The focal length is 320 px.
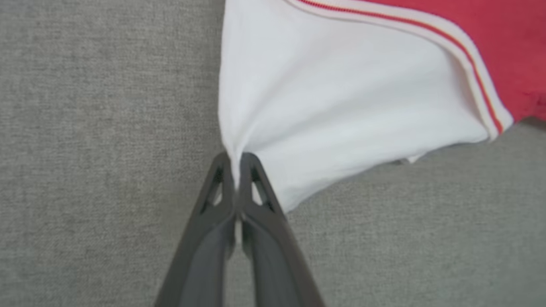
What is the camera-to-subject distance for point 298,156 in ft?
0.436

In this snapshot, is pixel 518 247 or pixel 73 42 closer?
pixel 73 42

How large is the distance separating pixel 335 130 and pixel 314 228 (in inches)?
1.79

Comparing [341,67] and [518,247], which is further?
[518,247]

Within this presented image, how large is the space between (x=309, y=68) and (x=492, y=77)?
0.101 meters

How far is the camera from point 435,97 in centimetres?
15.8

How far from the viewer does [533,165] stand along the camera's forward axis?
19.4 cm

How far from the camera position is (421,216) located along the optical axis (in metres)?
0.166

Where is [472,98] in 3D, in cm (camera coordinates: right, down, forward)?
(9.6, -2.7, 16.3)

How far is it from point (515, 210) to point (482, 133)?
0.053 meters

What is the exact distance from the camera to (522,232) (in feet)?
0.605

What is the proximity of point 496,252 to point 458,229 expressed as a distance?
26 mm

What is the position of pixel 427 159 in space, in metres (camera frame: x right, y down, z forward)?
(0.078, 0.003, 0.172)

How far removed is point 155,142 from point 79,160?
0.029 meters

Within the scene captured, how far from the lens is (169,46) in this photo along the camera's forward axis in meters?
0.136

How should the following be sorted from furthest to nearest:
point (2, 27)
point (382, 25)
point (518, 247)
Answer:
1. point (518, 247)
2. point (382, 25)
3. point (2, 27)

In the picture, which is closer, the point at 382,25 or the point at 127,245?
the point at 127,245

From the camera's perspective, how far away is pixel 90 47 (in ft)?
0.414

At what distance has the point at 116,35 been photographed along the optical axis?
13.0 cm

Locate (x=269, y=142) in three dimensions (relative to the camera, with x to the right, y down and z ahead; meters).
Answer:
(-0.002, -0.004, 0.127)

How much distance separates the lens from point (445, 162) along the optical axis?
175mm

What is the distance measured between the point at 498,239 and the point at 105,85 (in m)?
0.206

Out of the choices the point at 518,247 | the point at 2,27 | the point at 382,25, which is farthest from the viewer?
the point at 518,247
